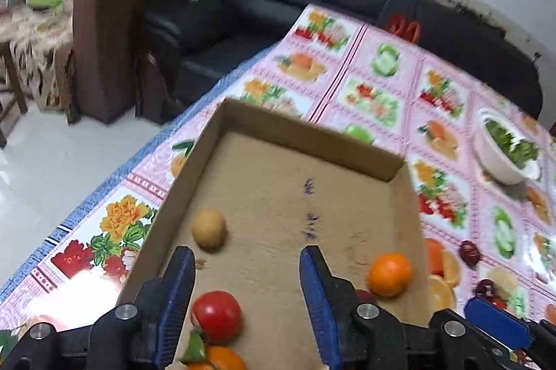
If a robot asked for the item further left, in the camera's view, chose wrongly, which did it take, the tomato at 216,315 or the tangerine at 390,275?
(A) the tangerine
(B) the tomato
(A) the tangerine

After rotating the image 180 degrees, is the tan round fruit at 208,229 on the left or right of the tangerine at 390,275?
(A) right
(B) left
(A) right

